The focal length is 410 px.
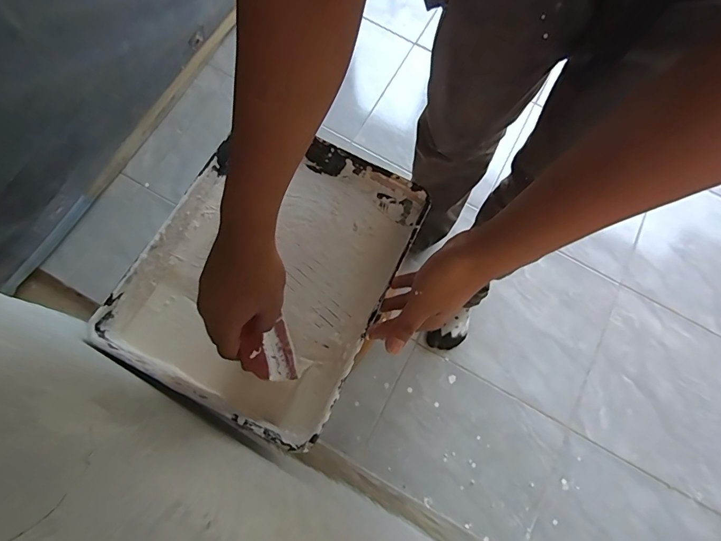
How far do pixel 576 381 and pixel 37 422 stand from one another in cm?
106.1

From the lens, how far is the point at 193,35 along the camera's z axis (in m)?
0.96

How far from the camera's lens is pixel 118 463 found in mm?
195

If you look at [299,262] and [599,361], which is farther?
[599,361]

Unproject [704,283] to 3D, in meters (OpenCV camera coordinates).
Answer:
(0.876, 0.033, 1.102)

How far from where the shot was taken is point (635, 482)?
94.6 cm

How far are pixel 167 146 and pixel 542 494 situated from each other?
3.983ft

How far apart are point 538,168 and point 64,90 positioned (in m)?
0.79

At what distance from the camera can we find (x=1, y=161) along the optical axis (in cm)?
63.0

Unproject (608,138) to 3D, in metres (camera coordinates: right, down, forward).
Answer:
(0.185, -0.100, 0.320)

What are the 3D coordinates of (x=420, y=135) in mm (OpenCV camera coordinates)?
(105, -244, 745)

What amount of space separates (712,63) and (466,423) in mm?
815

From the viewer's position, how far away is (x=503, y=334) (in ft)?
3.38

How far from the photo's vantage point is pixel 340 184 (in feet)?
1.80

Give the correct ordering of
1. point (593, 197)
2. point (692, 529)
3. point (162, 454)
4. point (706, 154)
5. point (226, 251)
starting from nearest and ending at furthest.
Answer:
point (162, 454) → point (706, 154) → point (593, 197) → point (226, 251) → point (692, 529)

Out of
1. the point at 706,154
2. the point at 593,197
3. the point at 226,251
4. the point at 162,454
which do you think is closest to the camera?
the point at 162,454

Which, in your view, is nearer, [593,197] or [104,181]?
[593,197]

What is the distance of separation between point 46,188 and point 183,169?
1.054 feet

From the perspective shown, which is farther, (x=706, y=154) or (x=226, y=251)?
(x=226, y=251)

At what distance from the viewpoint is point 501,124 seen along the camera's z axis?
0.66 metres

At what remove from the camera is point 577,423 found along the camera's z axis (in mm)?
969

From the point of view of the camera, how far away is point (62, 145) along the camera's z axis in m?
0.73

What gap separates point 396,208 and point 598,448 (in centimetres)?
80.0
